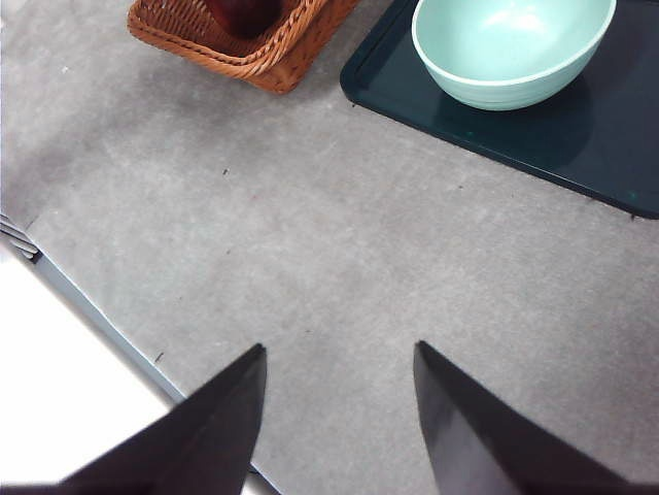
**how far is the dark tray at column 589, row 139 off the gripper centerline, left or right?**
Right by 16.1 centimeters

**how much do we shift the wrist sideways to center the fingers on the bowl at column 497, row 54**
Right by 11.8 centimeters

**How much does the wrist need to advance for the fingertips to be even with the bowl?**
26.9 centimeters

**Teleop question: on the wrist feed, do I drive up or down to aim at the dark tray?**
Up

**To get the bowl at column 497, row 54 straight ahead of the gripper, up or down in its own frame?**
Up

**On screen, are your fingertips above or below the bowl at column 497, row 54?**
Below

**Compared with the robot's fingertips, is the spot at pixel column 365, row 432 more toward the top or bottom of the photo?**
Bottom

